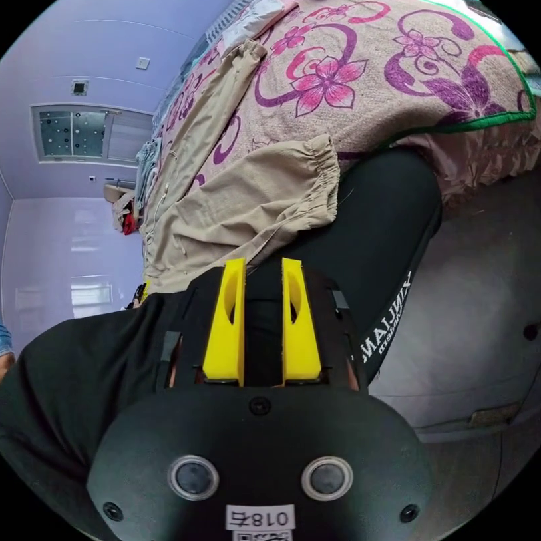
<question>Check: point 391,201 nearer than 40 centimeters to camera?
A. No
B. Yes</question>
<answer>B</answer>
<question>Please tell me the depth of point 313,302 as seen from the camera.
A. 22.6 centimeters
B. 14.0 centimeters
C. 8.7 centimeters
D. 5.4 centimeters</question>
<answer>C</answer>
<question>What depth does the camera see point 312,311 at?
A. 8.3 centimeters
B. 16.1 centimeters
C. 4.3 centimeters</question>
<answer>A</answer>
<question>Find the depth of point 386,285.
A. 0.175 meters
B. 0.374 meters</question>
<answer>A</answer>
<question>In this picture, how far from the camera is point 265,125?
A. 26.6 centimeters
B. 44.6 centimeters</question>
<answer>A</answer>
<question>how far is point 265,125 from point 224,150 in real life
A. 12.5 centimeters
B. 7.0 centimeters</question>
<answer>A</answer>
